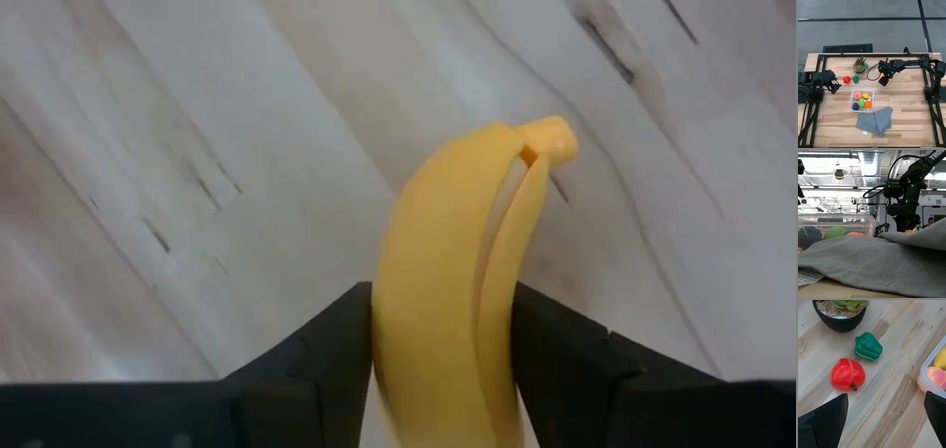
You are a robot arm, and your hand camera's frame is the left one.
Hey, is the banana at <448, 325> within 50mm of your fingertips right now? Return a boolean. true
